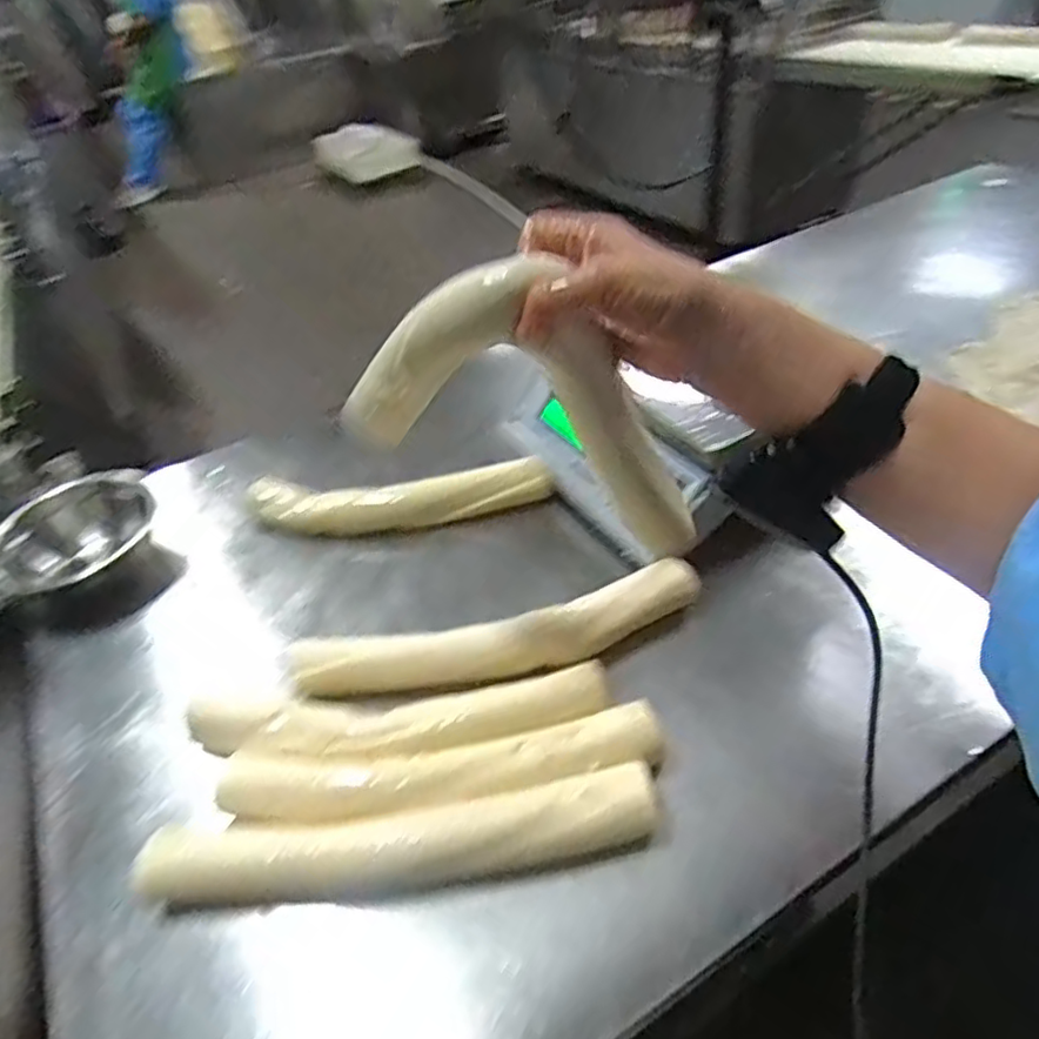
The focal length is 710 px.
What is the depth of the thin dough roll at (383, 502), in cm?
75.7
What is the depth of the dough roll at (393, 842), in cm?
49.1
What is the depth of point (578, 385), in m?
0.421
